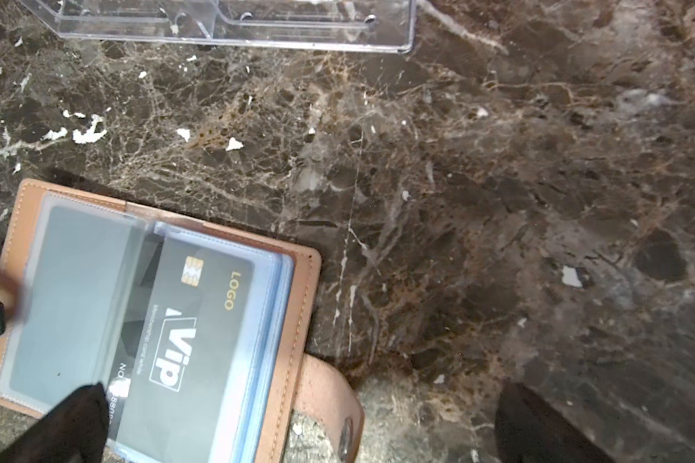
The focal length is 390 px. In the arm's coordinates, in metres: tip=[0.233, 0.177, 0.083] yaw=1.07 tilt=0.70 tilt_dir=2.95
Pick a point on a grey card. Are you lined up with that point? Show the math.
Grey card: pixel (204, 280)
Going straight down, the gripper lands at: (343, 345)
Offset right in the picture ≈ -0.060 m
Offset up in the picture ≈ 0.024 m
Picture right, in the arm's axes = (cos(yaw), sin(yaw)) = (cos(1.07), sin(1.07)) = (0.480, 0.877)
Picture up, in the arm's axes = (-sin(yaw), cos(yaw)) = (-0.877, 0.480)
Move = offset right × picture right + offset up × picture up = -0.060 × (0.480, 0.877) + 0.024 × (-0.877, 0.480) = (-0.050, -0.041) m
New position = tip + move = (0.233, 0.177) + (-0.050, -0.041) = (0.183, 0.136) m
Distance to move = √((-0.050)² + (-0.041)²) = 0.065 m
Lined up (within 0.02 m)? 0.065 ≥ 0.02, so no
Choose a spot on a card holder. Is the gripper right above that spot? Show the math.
Card holder: pixel (309, 386)
Going straight down, the gripper lands at: (343, 345)
Offset right in the picture ≈ -0.014 m
Offset up in the picture ≈ -0.017 m
Picture right, in the arm's axes = (cos(yaw), sin(yaw)) = (cos(1.07), sin(1.07)) = (0.480, 0.877)
Picture up, in the arm's axes = (-sin(yaw), cos(yaw)) = (-0.877, 0.480)
Move = offset right × picture right + offset up × picture up = -0.014 × (0.480, 0.877) + (-0.017) × (-0.877, 0.480) = (0.008, -0.020) m
New position = tip + move = (0.233, 0.177) + (0.008, -0.020) = (0.241, 0.157) m
Distance to move = √(0.008² + (-0.020)²) = 0.022 m
Lined up (within 0.02 m)? 0.022 ≥ 0.02, so no
